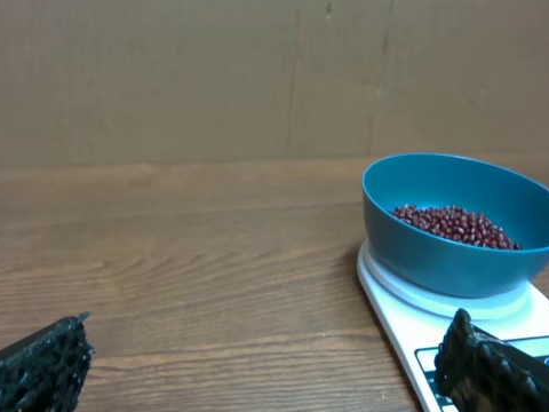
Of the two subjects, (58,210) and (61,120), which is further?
(61,120)

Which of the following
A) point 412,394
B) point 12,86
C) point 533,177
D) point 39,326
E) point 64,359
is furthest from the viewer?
point 533,177

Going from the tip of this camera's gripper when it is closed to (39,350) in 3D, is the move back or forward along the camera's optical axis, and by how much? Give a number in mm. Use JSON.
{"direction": "back", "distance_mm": 19}

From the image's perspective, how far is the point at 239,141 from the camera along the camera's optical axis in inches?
23.79

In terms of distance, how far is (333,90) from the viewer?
0.592 meters

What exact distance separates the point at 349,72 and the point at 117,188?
15.32 inches

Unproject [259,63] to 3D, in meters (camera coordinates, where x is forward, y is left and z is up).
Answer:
(0.553, 0.023, 0.212)

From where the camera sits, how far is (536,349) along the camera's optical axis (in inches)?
10.95

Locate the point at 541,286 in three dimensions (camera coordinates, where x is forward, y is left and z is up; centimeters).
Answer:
(37.1, -26.8, -8.1)

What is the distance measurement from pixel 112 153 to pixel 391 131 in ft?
1.517

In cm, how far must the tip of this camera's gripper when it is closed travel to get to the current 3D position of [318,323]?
23.5

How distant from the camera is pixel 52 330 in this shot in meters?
0.083

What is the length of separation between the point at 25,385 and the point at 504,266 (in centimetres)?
27.6

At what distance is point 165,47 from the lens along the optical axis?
1.704 ft

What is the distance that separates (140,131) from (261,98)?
0.193 metres

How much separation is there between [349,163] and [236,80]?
226 millimetres

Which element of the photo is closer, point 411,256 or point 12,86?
point 411,256

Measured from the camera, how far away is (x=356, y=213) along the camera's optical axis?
18.87 inches

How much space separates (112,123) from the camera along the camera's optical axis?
555 millimetres

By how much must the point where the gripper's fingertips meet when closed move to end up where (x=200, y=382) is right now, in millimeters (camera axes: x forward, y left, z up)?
(169, 51, -92)

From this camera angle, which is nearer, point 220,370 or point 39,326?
point 220,370

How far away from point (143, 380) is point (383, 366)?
0.178 meters

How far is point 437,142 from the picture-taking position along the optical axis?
669 millimetres

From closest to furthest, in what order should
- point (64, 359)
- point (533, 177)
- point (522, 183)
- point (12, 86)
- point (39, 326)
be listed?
point (64, 359)
point (39, 326)
point (522, 183)
point (12, 86)
point (533, 177)

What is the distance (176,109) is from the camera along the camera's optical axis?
0.562 meters

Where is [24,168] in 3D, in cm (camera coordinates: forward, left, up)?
(55.6, 37.9, 5.6)

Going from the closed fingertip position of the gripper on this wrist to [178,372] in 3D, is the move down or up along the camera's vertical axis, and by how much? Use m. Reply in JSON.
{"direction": "down", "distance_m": 0.088}
